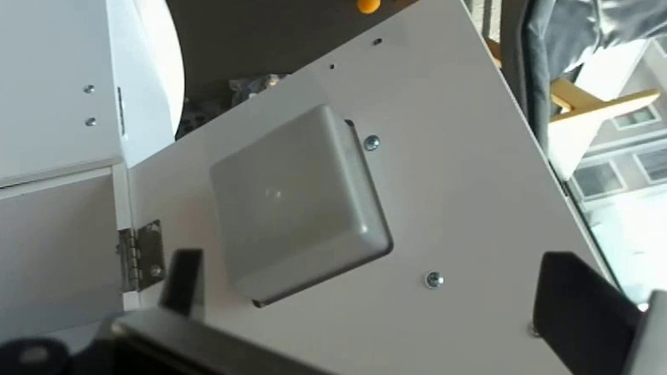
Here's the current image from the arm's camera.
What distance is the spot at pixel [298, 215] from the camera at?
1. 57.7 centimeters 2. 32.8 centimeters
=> 2
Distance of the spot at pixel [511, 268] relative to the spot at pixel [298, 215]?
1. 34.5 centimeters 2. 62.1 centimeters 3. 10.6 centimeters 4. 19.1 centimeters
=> 3
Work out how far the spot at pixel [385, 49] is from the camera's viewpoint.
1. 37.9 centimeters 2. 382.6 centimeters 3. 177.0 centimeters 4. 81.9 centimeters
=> 1
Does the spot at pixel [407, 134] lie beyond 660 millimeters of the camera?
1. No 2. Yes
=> 1
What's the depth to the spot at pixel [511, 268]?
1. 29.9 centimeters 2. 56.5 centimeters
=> 1
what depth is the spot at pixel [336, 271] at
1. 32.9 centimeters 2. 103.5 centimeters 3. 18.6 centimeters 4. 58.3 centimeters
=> 1
